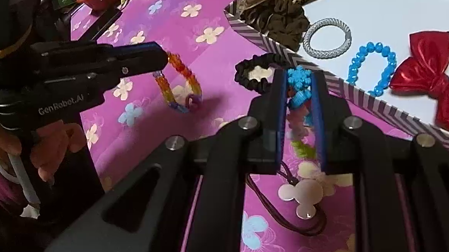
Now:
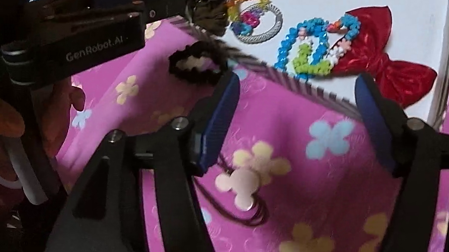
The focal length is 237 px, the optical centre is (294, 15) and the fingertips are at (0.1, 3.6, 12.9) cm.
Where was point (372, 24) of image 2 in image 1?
[435, 47]
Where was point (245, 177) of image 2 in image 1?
[309, 188]
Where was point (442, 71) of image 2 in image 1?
out of view
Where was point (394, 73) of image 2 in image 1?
out of view
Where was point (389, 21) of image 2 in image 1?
out of view
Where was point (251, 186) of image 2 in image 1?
[314, 197]
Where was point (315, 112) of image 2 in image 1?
[381, 128]
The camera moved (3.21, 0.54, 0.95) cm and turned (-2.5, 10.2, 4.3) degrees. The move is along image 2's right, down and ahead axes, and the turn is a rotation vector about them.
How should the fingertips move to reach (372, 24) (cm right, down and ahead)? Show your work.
In image 1: (435, 47)
Lens distortion: too large to triangulate
Estimated depth ≈ 21.0 cm
Right of the camera ≈ 7.1 cm
Down from the camera ≈ 0.8 cm
From the fingertips = (right, down, depth) - fingertips = (7.1, 0.8, 21.0) - (0.1, 3.6, 12.9) = (7.0, -2.8, 8.1) cm
Would the fingertips close on that exact spot? no
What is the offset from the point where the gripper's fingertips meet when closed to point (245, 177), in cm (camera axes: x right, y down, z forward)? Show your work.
In image 1: (309, 188)
Lens distortion: too large to triangulate
Estimated depth ≈ 14.6 cm
Right of the camera ≈ -3.7 cm
Down from the camera ≈ 12.3 cm
From the fingertips = (right, down, depth) - fingertips = (-3.7, 12.3, 14.6) - (0.1, 3.6, 12.9) = (-3.8, 8.7, 1.7) cm
Would the fingertips close on that exact spot? no
